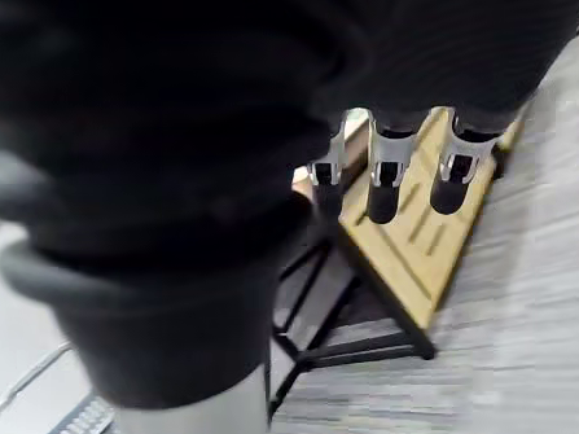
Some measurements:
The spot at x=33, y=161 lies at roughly two inches from the camera.
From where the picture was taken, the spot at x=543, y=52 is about three inches away.
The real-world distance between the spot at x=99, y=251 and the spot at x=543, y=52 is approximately three inches.
